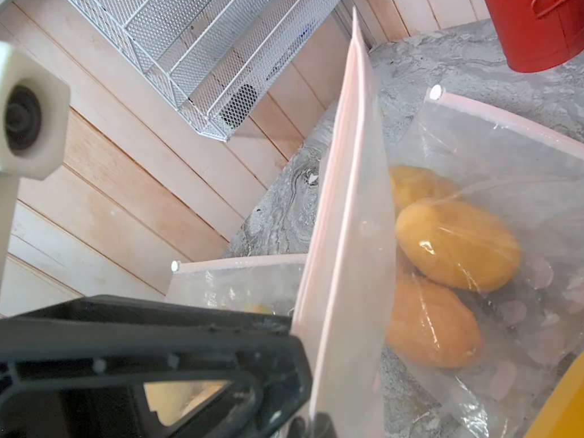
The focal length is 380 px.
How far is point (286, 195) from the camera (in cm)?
63.7
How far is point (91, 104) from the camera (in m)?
0.57
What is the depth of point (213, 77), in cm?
59.3
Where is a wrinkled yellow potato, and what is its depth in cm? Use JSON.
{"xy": [458, 243], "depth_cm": 28.1}
